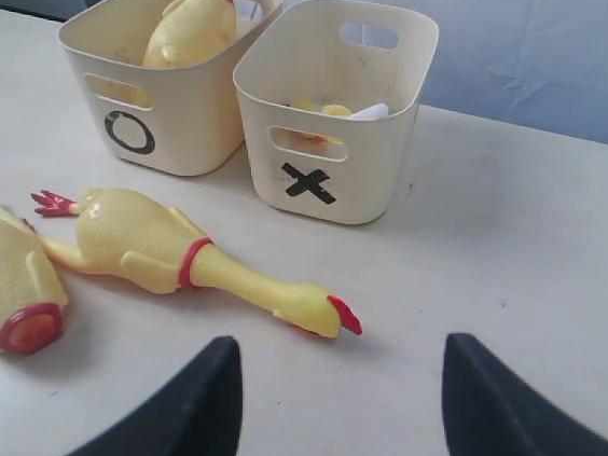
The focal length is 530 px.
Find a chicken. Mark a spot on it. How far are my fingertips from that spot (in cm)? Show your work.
Where the fingertips would meet: at (341, 371), depth ≈ 12.0 cm
Chicken: at (35, 299), depth ≈ 42.8 cm
Ahead = object depth − fingertip depth = 42.8 − 12.0 = 30.8 cm
Right of the fingertips ≈ -24.6 cm
Down from the fingertips ≈ 2.3 cm
Distance = √(ahead² + right² + down²) = √(30.8² + (-24.6)² + 2.3²) = 39.5 cm
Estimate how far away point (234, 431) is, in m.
0.112
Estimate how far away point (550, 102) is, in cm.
83.0
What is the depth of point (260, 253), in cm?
53.8
